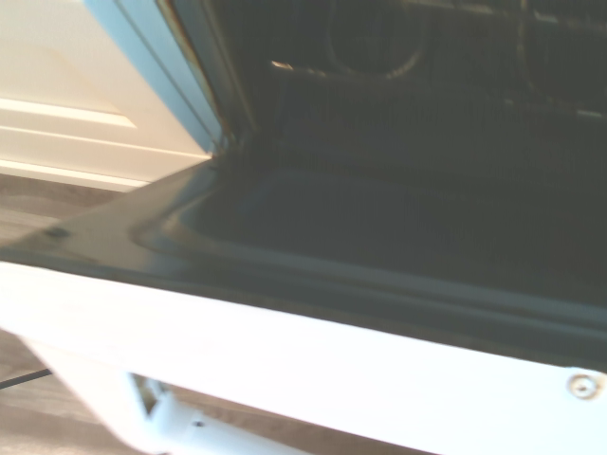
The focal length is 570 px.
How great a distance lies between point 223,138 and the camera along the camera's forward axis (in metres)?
0.58

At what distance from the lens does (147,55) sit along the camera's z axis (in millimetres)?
402
